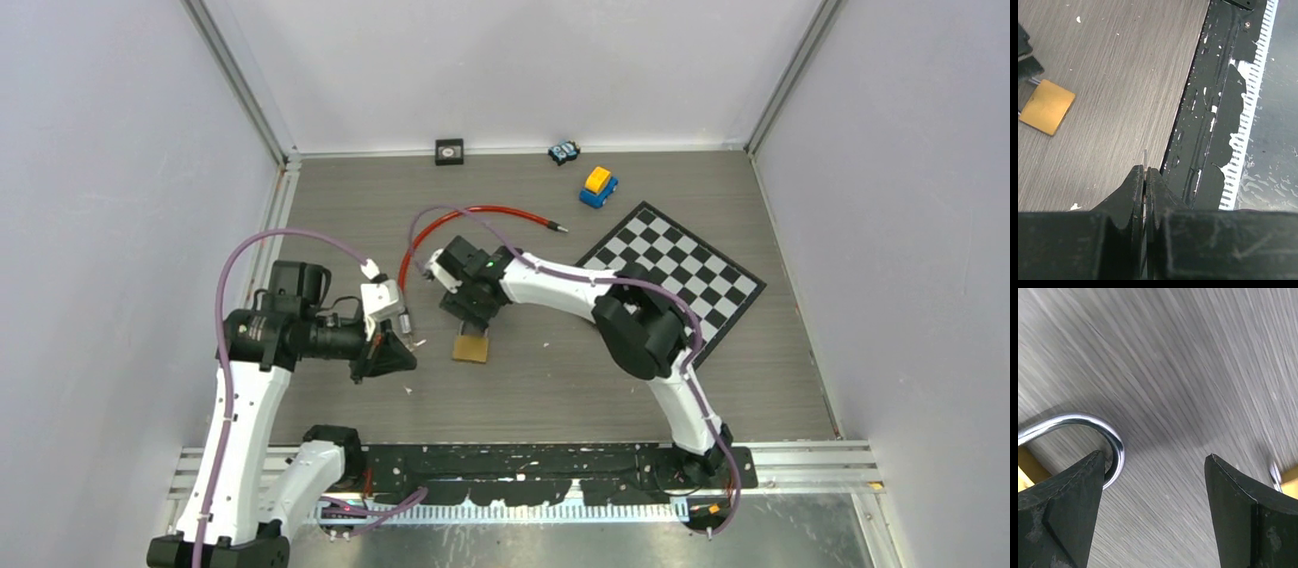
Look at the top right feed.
- What depth would a depth sensor at the camera report for the thin metal blade near (1145, 156)? A rough figure will do. Reply in plain English.
- Along the camera's viewing axis, the thin metal blade near (1145, 156) is 38 cm out.
- For my lab report, what is the width of the padlock near (1047, 106)? A rough figure will do. Reply in plain English.
- The padlock near (1047, 106) is roughly 5 cm across.
